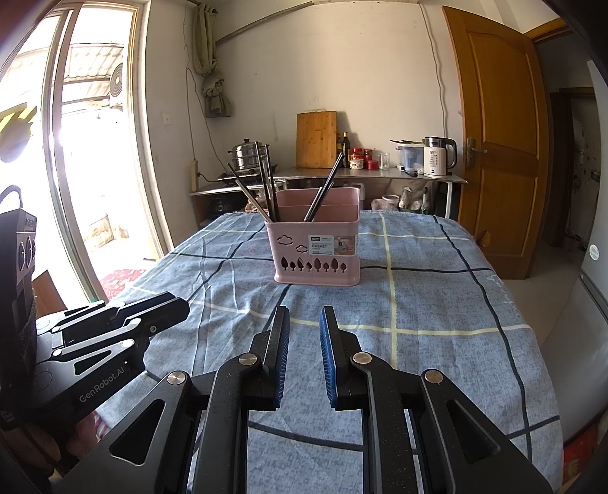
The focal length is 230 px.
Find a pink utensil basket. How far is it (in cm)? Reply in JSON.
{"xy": [315, 252], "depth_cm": 36.6}
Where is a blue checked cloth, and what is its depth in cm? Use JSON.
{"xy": [418, 309], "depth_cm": 29.5}
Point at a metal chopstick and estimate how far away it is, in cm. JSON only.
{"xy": [311, 213], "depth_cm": 33.4}
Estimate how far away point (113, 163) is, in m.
1.802
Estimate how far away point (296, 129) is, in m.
1.630
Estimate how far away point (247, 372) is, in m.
0.071
